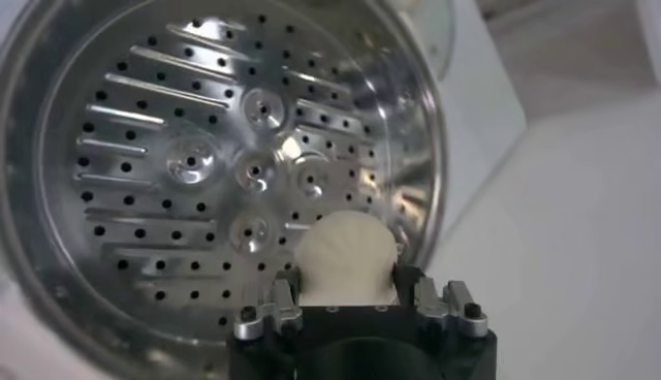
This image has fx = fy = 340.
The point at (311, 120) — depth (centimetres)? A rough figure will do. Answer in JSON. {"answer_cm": 31}
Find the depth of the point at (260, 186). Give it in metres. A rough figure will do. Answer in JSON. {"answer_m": 0.29}
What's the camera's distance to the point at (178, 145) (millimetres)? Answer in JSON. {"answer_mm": 255}
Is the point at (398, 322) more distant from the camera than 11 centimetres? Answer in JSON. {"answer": true}
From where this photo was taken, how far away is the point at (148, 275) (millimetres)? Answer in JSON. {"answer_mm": 252}
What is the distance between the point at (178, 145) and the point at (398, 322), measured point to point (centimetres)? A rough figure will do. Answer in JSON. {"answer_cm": 20}
